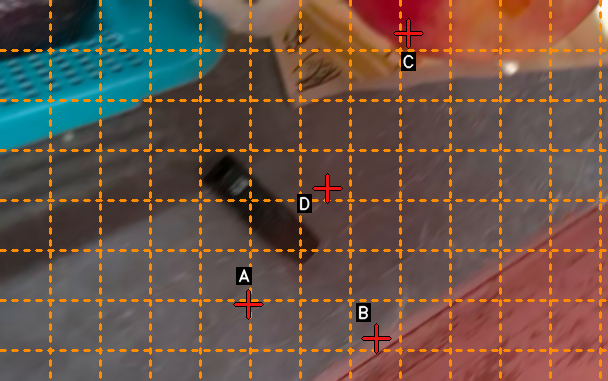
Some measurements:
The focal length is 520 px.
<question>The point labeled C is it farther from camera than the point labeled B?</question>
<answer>Nope</answer>
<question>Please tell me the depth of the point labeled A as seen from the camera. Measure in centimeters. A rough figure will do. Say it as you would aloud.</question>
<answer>Fifty-one centimetres</answer>
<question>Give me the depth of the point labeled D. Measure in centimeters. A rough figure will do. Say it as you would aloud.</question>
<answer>Fifty-two centimetres</answer>
